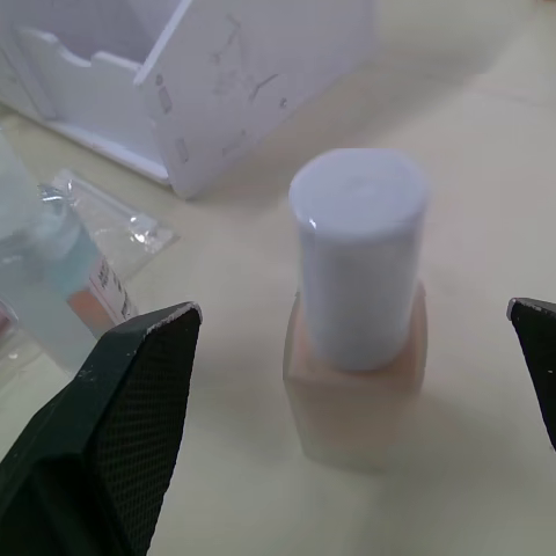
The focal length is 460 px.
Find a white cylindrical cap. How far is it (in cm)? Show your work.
Position in the image: (357, 199)
Opposite edges: (302, 260), (417, 260)
Size in the image = 417 - 302 = 115 px
Real size ≈ 2.0 cm
Depth = focal length * real size / size in the image = 460 * 2.0 / 115 = 8.0 cm
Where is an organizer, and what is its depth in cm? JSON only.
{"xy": [169, 87], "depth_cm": 20.0}
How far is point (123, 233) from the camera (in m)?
0.223
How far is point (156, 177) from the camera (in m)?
0.237
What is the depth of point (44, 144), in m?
0.276
